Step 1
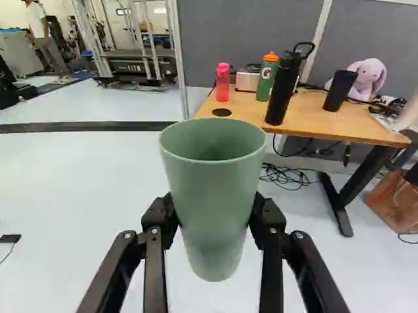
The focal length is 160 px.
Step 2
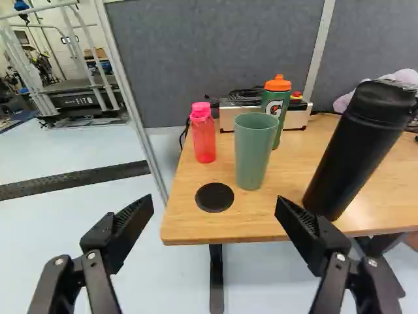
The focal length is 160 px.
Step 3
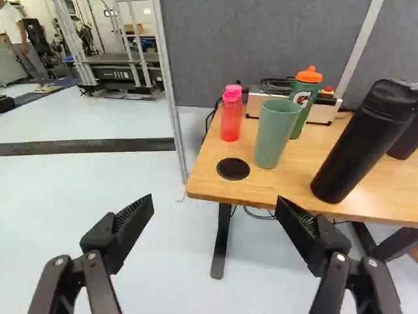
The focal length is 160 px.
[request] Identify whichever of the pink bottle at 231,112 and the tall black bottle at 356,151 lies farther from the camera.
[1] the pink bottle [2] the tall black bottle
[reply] [1] the pink bottle
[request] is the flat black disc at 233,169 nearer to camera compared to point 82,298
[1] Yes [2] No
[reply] [1] Yes
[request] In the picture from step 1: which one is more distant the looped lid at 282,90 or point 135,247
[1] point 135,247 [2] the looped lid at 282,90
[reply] [2] the looped lid at 282,90
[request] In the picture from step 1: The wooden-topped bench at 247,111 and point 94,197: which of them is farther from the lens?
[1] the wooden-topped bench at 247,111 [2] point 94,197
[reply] [2] point 94,197
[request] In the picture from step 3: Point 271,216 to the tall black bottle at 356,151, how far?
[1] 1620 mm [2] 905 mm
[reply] [2] 905 mm
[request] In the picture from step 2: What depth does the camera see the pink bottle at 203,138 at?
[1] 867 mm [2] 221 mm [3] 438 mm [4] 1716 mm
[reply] [3] 438 mm
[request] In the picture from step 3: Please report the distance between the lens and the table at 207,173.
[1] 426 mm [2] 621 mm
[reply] [1] 426 mm
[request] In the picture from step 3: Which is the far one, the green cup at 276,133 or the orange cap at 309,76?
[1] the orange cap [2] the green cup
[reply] [1] the orange cap
